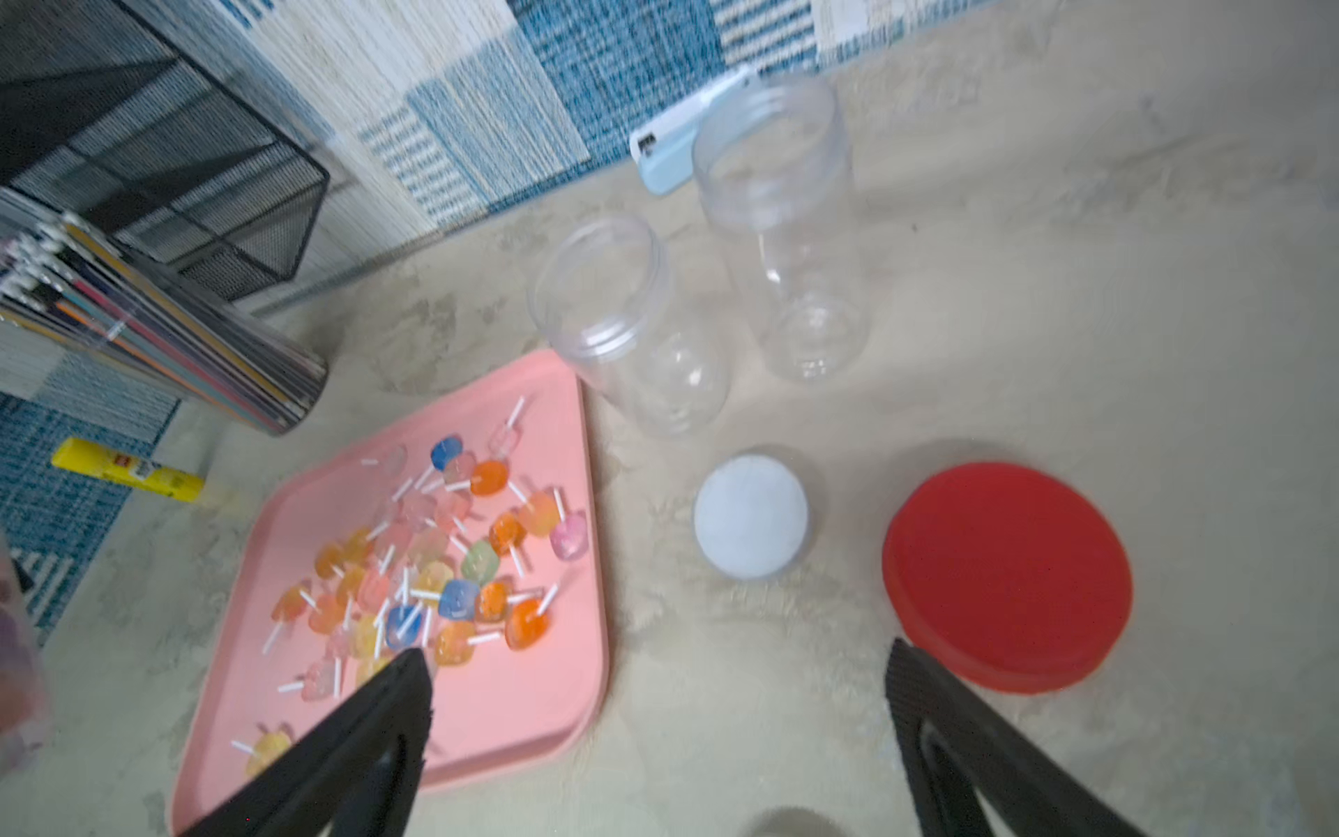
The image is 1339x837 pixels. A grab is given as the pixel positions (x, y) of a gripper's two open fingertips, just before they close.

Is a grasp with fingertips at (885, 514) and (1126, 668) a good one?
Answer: Yes

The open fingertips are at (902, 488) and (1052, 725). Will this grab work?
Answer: Yes

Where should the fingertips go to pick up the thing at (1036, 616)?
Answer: [[882, 503], [1142, 679]]

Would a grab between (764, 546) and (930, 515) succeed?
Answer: No

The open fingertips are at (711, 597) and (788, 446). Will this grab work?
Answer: Yes

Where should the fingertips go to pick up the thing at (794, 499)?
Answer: [[693, 574], [813, 465]]

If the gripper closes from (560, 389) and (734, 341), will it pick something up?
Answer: No

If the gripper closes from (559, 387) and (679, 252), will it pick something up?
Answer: Yes

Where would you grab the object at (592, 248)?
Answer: [[553, 379], [695, 259]]

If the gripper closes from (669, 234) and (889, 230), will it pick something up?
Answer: Yes

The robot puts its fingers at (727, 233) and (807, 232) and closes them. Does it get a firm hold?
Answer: No

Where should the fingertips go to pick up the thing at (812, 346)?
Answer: [[690, 236], [881, 159]]

